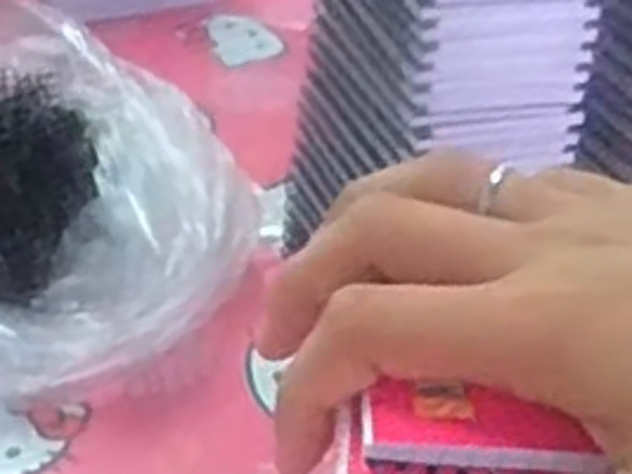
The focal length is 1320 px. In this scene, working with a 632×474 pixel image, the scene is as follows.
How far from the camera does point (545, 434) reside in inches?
11.25

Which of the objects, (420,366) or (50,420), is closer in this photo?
(420,366)

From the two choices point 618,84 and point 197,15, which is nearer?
point 618,84

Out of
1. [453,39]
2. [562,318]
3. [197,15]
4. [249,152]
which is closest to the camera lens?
[562,318]

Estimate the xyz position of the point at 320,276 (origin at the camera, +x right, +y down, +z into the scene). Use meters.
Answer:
(0.001, 0.009, 0.320)

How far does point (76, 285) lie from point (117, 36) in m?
0.38

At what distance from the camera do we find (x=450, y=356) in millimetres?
281

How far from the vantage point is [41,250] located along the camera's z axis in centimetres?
72.5

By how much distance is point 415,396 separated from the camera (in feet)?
0.95

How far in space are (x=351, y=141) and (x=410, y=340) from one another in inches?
16.65

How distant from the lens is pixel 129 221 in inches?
27.02

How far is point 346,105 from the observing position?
69.7 centimetres

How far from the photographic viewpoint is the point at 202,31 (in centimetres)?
107.2

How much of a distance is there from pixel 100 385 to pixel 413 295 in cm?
44.6

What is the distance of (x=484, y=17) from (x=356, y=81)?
0.327ft

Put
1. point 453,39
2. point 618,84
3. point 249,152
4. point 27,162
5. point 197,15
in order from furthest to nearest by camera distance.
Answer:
point 197,15, point 249,152, point 27,162, point 618,84, point 453,39

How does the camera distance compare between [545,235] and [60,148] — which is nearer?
[545,235]

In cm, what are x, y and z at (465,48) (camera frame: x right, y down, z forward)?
(6.8, -8.5, 60.0)

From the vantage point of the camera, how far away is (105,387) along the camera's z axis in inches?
27.64

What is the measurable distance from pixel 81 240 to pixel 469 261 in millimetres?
452

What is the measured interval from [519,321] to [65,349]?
1.411ft

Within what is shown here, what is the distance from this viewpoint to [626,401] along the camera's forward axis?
0.27m

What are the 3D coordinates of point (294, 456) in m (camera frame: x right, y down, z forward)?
(-0.005, 0.051, 0.305)
